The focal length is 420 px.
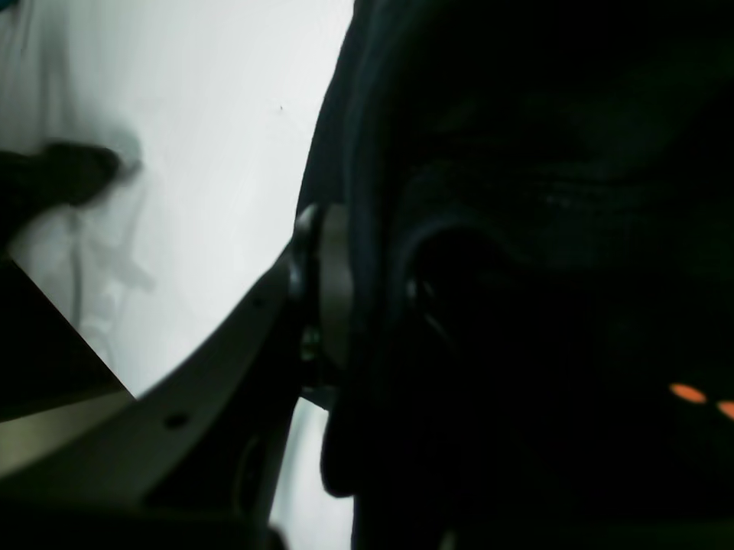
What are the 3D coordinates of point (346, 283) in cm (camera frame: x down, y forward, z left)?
(0.2, 9.4, 0.5)

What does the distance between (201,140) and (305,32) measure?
98 millimetres

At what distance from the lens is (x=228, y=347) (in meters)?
0.073

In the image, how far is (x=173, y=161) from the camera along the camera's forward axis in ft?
0.933

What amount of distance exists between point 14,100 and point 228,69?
363mm

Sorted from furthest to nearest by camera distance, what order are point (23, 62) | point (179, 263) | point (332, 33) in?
point (23, 62)
point (179, 263)
point (332, 33)

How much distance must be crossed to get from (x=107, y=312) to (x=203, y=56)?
0.723 ft

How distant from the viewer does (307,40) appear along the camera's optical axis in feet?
0.706

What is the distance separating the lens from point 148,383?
316 mm

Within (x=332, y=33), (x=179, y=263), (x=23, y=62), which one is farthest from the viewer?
(x=23, y=62)

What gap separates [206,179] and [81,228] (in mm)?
183

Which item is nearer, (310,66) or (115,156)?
(310,66)

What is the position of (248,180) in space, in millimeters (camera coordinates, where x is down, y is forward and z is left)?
(-55, 244, 69)

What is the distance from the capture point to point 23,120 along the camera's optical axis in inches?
17.09

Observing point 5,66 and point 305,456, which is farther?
point 5,66

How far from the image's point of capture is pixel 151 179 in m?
0.301

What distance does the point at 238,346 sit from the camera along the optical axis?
73 millimetres

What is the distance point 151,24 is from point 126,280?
0.188 m

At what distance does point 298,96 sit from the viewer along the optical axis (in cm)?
22.0

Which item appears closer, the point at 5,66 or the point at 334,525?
the point at 334,525

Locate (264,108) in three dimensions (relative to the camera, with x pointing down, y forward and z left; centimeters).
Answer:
(-9.4, 23.5, 5.8)

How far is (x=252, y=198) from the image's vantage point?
243 millimetres

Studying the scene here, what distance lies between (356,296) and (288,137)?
158mm
